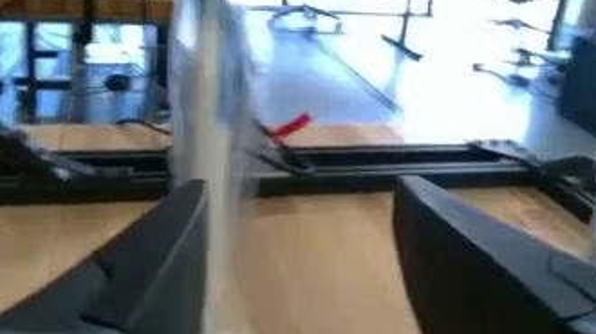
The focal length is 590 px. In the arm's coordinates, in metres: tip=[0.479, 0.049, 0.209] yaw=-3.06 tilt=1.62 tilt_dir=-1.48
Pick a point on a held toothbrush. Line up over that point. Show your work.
Held toothbrush: pixel (215, 96)
Spot straight below the gripper: below the picture
Gap right in the picture ≈ -0.021 m
Gap up in the picture ≈ 0.041 m
Picture right, in the arm's axes = (cos(yaw), sin(yaw)) = (cos(-3.06), sin(-3.06)) = (-0.997, -0.082)
Picture up, in the arm's axes = (-sin(yaw), cos(yaw)) = (0.082, -0.997)
Move = gap right * picture right + gap up * picture up = -0.021 * (-0.997, -0.082) + 0.041 * (0.082, -0.997) = (0.024, -0.039) m
Goal = tip + move = (0.479, 0.049) + (0.024, -0.039) = (0.503, 0.010) m
Distance to move = sqrt(0.024^2 + (-0.039)^2) = 0.046 m
Lined up to begin with (within 0.02 m)? 0.046 >= 0.02, so no
